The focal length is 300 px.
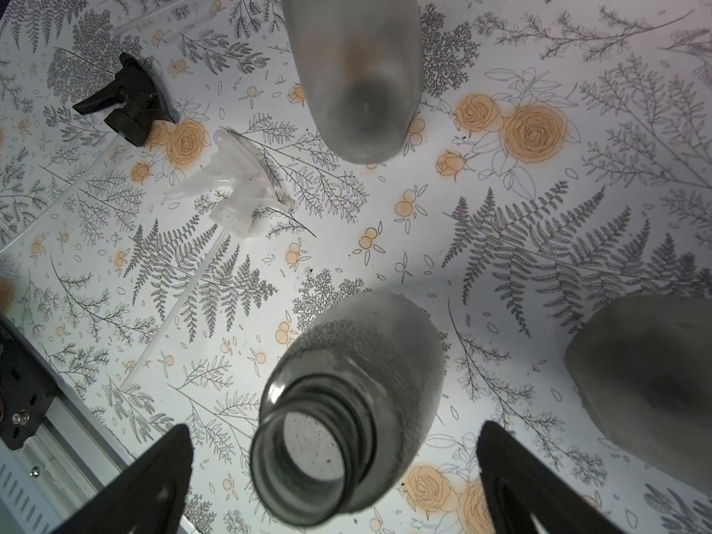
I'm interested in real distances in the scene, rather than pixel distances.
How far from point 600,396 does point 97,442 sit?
1.267ft

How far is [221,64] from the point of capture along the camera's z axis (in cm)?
27.4

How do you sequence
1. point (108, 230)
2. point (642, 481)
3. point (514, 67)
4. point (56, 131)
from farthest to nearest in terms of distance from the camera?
point (56, 131) > point (108, 230) > point (514, 67) > point (642, 481)

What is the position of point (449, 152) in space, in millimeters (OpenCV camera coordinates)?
(68, -79, 228)

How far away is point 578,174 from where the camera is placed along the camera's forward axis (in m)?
0.212

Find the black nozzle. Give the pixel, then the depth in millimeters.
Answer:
[123,104], 284 millimeters

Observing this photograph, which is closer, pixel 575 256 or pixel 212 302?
pixel 575 256

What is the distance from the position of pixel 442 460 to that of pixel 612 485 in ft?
0.313

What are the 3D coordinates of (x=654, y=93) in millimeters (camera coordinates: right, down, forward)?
(191, -105, 210)

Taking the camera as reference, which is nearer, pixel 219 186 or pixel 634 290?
pixel 634 290

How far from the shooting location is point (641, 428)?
14.8 cm

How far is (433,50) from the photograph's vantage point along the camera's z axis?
23.8cm

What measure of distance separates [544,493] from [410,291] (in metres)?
0.153

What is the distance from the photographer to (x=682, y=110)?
206 mm

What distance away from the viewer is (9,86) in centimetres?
32.5

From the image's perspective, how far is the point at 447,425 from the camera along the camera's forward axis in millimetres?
207

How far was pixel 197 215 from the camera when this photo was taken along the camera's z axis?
0.855ft

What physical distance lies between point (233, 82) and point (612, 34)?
0.954 ft
